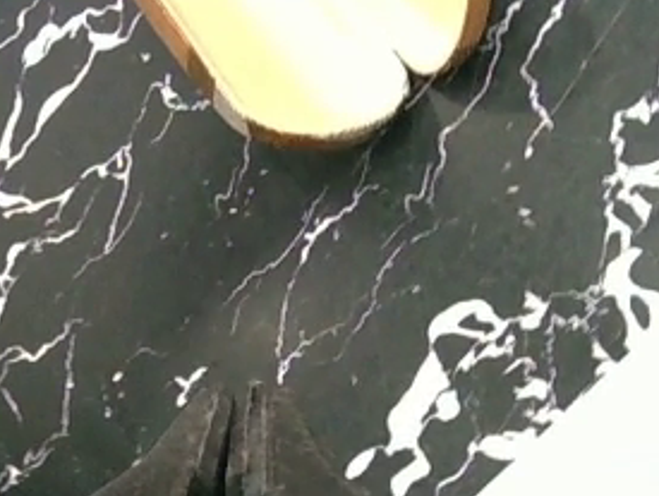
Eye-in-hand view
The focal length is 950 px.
### Is it more than 14 cm from the camera to the spot at pixel (58, 394)?
Yes.

### How far does the camera sit from the spot at pixel (293, 439)?
Roughly 11.3 cm.

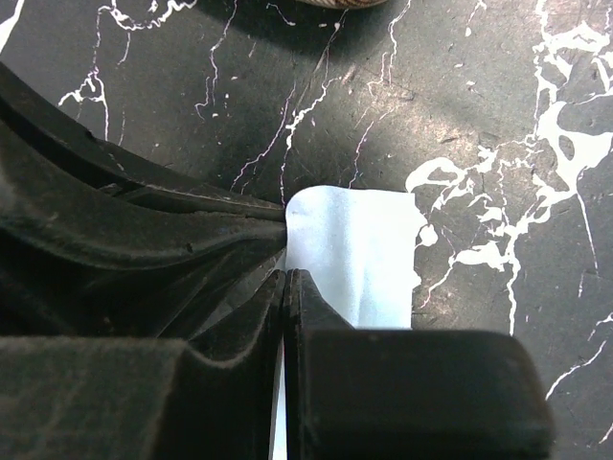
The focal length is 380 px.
### Is it more than 30 cm from the camera to the spot at pixel (278, 30)?
No.

### How far does the camera sit from the spot at pixel (210, 218)?
Roughly 11.1 cm.

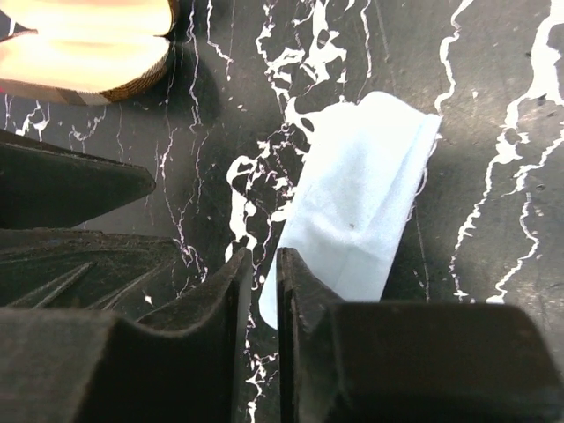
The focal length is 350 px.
### Is it more than 10 cm from the camera to the spot at pixel (104, 171)?
Yes.

### How far does the camera sit from the spot at pixel (403, 160)?
Roughly 16.8 cm.

